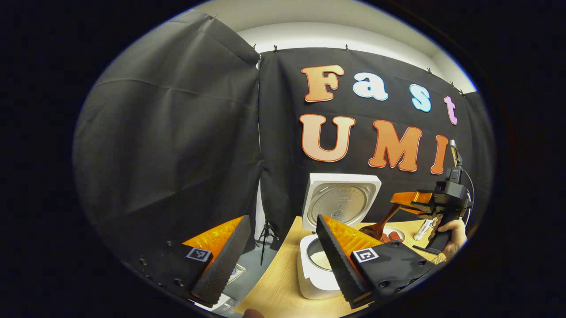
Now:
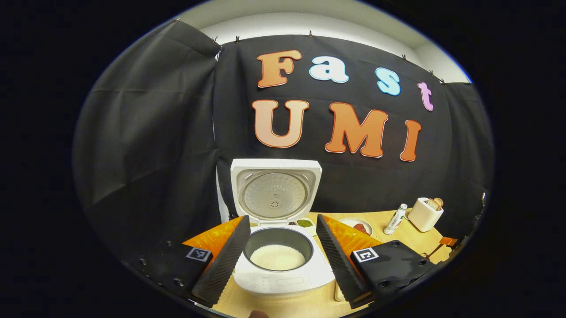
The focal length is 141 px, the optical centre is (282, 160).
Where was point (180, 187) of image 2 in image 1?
[226, 196]
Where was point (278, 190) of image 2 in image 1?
[344, 201]
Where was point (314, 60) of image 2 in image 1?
[355, 76]
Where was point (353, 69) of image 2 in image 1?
[391, 86]
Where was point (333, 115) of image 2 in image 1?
[376, 132]
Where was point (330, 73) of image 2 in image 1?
[371, 90]
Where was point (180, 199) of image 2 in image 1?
[225, 208]
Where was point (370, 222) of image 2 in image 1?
[403, 230]
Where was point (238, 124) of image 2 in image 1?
[285, 136]
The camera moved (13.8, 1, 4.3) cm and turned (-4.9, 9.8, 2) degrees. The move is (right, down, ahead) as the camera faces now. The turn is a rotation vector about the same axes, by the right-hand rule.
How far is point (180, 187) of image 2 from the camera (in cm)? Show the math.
Same point in image 1: (226, 196)
Lens distortion: too large to triangulate
Estimated depth ≈ 58.9 cm
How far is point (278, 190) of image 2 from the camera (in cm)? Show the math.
Same point in image 1: (344, 201)
Lens distortion: too large to triangulate
Estimated depth ≈ 39.4 cm
